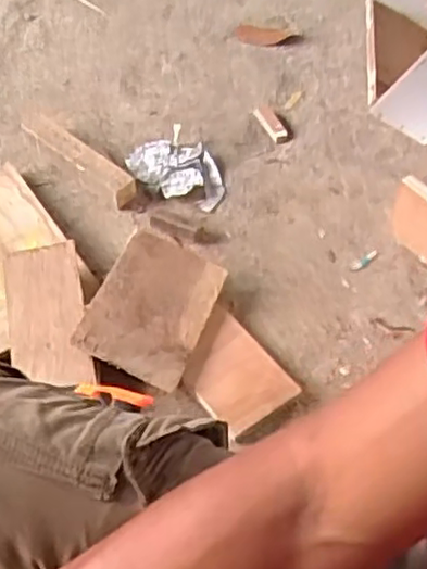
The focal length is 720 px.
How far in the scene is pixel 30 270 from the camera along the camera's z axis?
0.939 metres

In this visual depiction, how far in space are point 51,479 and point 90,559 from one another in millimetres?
55

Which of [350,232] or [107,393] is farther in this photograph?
[350,232]

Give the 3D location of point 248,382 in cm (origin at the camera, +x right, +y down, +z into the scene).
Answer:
(4.2, 11.9, 91.6)

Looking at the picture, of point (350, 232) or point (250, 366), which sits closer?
point (250, 366)

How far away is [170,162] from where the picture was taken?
3.804 ft

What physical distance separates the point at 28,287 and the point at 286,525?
642 millimetres

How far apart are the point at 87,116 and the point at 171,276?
423 mm

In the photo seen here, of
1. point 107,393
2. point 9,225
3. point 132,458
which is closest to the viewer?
point 132,458

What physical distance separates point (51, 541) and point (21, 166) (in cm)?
86.4

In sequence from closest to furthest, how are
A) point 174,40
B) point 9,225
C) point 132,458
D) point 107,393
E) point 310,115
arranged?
1. point 132,458
2. point 107,393
3. point 9,225
4. point 310,115
5. point 174,40

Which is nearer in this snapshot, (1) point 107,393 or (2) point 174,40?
(1) point 107,393

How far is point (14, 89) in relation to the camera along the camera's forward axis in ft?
4.230

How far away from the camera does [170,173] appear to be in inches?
45.38

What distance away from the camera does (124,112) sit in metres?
1.258

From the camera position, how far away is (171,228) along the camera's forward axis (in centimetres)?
107.3

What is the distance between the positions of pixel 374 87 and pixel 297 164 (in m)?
0.174

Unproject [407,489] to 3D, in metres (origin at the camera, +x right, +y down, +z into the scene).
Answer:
(0.082, 0.086, 0.329)

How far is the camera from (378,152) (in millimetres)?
1207

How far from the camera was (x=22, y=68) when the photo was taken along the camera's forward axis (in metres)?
1.316

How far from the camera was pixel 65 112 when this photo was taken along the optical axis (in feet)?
4.166

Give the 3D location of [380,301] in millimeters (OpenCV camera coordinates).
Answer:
(226, 21, 1014)

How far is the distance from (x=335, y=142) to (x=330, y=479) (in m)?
0.948
